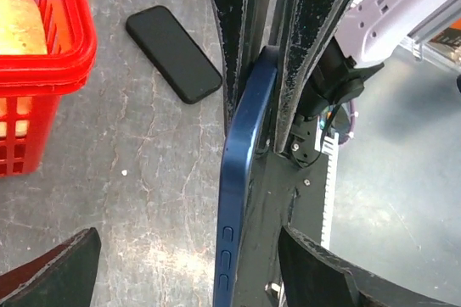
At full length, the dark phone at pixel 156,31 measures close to 15 cm.
